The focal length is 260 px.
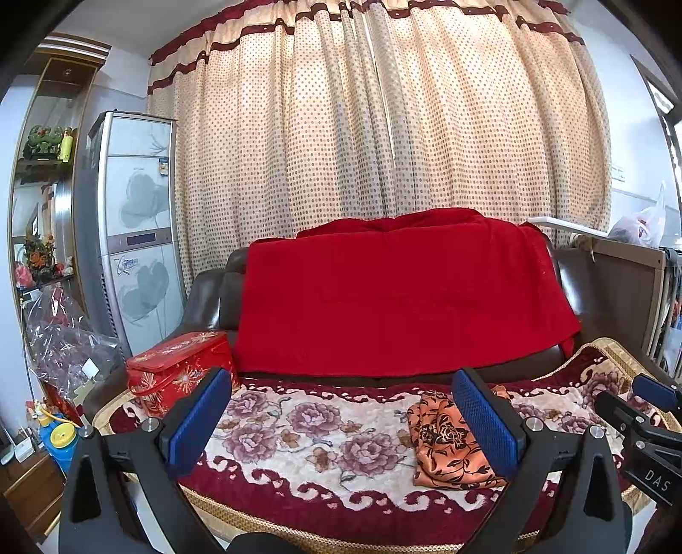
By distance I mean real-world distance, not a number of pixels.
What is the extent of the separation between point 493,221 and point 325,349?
2.351ft

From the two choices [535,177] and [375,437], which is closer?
[375,437]

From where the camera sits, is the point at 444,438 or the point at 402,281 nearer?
the point at 444,438

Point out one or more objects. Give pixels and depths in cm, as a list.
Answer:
- red blanket [401, 294]: 78.6 cm
- red tin box [179, 371]: 51.9 cm
- floral blanket [299, 426]: 52.5 cm
- tall white appliance [132, 239]: 92.3 cm

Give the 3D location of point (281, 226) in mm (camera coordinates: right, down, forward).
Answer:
(-263, -296, 1124)

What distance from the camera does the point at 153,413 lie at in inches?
20.28

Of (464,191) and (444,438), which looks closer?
(444,438)

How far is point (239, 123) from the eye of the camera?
39.41 inches

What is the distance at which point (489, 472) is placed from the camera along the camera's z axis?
10.73 inches

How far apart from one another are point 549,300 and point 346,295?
2.155 ft

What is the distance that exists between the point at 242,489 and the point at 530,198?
1311 millimetres

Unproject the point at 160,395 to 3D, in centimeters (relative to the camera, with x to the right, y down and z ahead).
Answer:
(-43.0, 24.5, 47.7)

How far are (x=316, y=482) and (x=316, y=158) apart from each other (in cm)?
111.6

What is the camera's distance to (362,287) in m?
0.831

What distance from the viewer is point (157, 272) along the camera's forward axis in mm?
1075

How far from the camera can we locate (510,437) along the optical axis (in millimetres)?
61

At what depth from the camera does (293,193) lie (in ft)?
3.522

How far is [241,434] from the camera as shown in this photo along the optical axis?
0.504 meters
